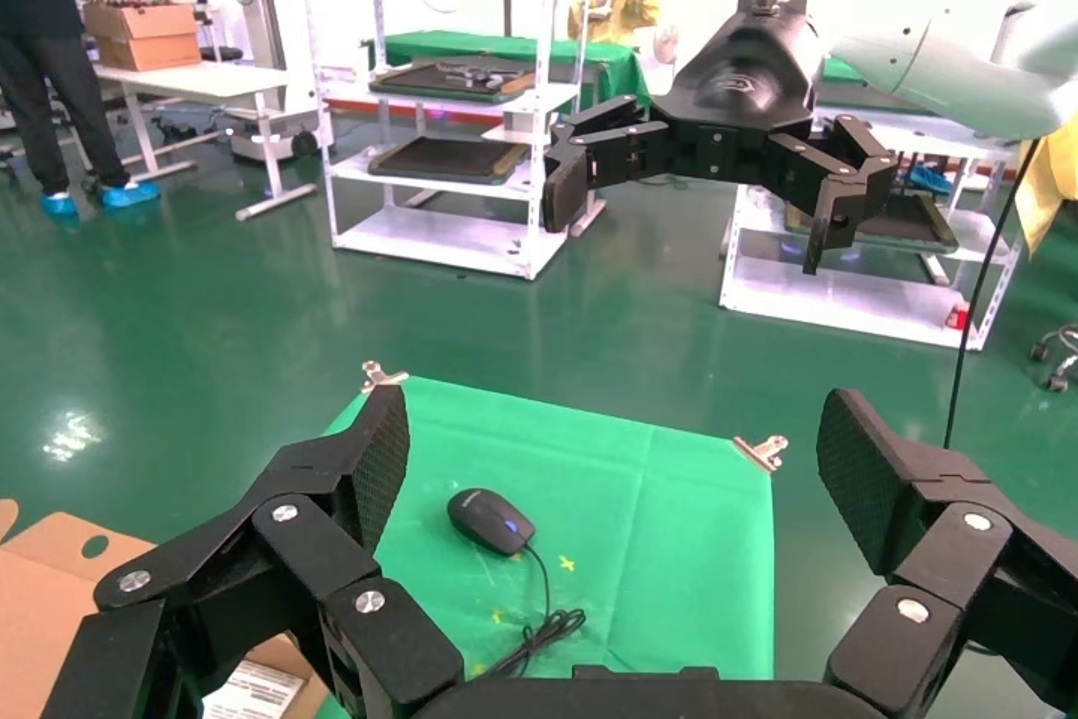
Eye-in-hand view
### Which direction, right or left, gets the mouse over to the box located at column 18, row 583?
Left.

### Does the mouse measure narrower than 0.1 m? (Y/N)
Y.

